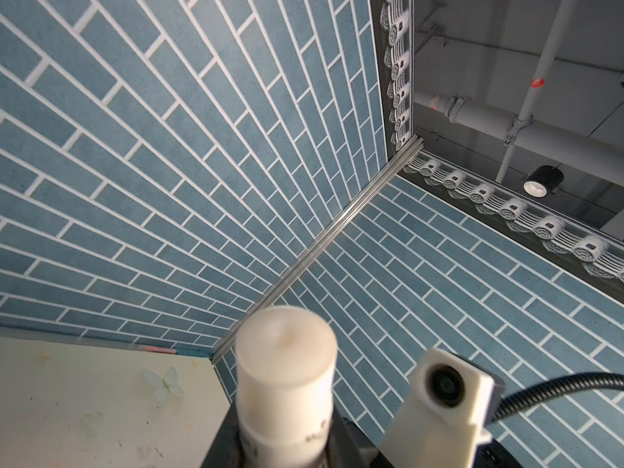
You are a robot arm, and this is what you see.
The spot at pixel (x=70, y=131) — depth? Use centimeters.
approximately 33.0 cm
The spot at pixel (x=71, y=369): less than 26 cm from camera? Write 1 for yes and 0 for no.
0
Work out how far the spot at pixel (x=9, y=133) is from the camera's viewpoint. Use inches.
approximately 11.5 in
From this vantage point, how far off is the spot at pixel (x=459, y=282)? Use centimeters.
approximately 71.0 cm
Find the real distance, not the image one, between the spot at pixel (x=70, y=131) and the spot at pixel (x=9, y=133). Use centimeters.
approximately 6.1 cm
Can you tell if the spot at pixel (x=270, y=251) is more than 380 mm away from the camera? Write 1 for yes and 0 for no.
1
